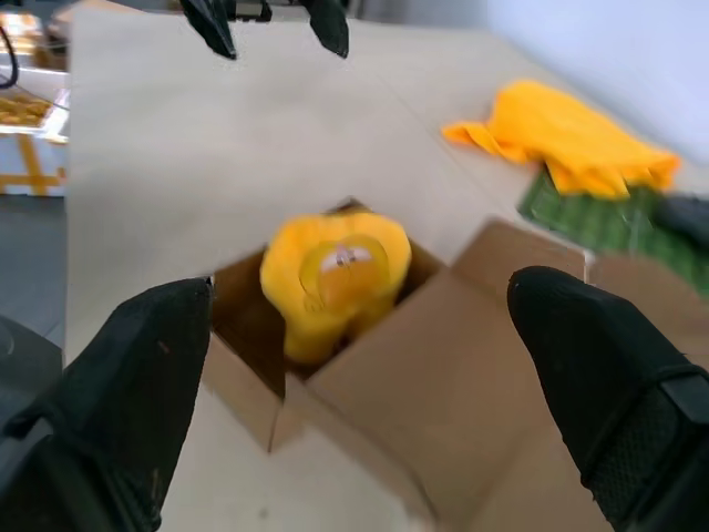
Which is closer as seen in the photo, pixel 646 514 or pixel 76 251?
pixel 646 514

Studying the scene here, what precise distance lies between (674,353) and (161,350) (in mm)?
80

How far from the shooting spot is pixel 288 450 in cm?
23.4

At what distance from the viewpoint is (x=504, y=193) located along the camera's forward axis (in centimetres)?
46.6

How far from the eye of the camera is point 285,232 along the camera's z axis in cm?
23.6

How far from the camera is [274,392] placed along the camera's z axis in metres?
0.20

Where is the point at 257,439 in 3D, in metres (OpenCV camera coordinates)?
(-0.048, 0.092, 0.232)

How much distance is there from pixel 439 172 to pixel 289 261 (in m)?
0.30

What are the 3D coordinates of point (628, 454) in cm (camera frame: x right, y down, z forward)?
(4.1, 2.7, 6.3)

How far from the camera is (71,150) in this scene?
0.40 meters

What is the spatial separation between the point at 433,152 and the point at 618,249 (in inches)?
8.67

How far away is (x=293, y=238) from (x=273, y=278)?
0.02 metres

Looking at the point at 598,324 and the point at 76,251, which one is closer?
the point at 598,324

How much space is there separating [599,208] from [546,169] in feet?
0.26

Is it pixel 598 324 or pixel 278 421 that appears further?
pixel 278 421

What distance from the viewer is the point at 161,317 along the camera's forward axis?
0.07 m

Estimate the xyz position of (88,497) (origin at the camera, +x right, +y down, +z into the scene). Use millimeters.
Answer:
(-36, 32, 61)

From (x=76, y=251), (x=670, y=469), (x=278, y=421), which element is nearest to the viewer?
(x=670, y=469)

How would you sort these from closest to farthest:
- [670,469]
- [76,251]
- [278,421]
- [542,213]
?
1. [670,469]
2. [278,421]
3. [76,251]
4. [542,213]

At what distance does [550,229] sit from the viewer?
43.7cm

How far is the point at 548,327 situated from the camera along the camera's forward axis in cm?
8.4

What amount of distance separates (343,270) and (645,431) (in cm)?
17.4

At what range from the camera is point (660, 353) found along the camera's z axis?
0.209 ft
